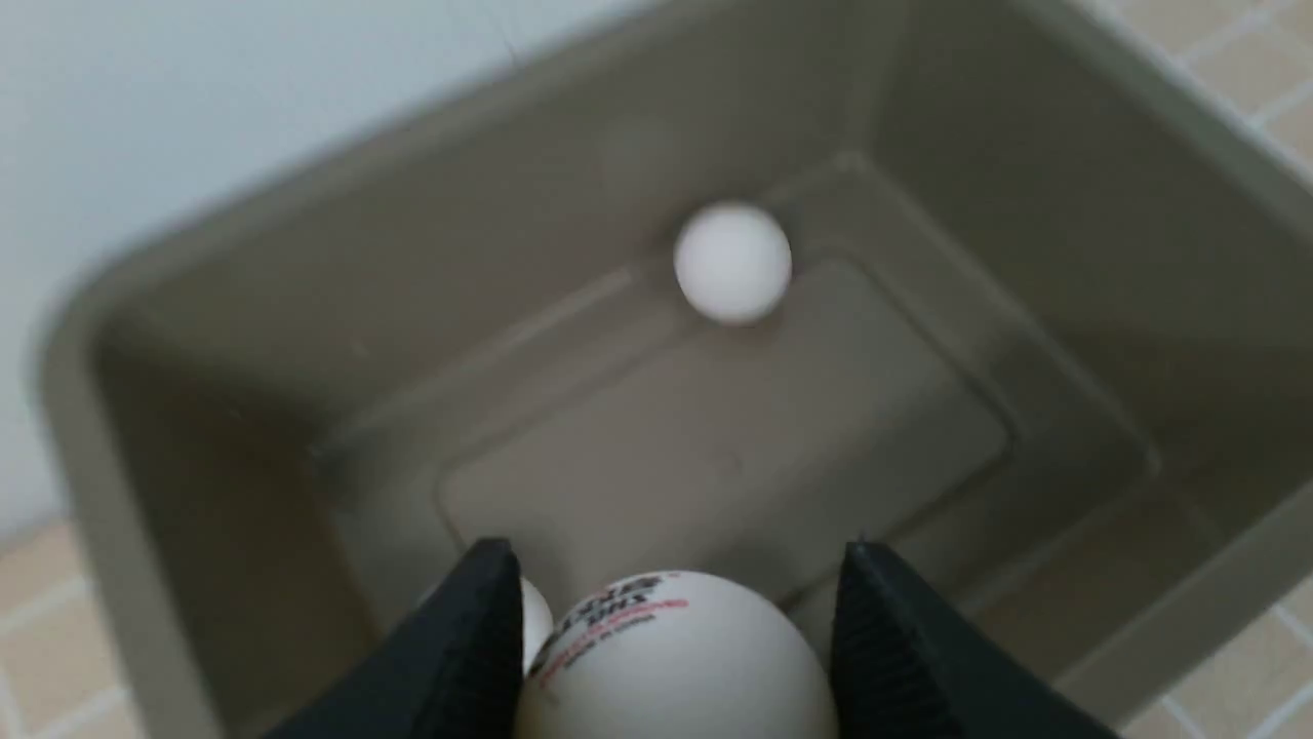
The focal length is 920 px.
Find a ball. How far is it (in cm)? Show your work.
Location: (731, 249)
Edges: (732, 202), (732, 324)
Size in the image = 324 - 202 = 122 px
Actual size ~ 4.3 cm
Depth = focal length * actual size / size in the image = 920 * 4.3 / 122 = 32.4 cm
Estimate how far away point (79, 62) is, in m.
0.21
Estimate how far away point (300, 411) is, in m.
0.30
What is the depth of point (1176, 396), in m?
0.29
